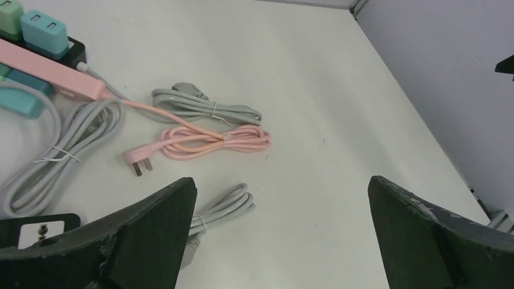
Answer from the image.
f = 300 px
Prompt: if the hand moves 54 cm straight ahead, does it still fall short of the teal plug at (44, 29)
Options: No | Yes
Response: No

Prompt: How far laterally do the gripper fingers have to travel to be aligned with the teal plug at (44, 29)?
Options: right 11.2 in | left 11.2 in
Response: left 11.2 in

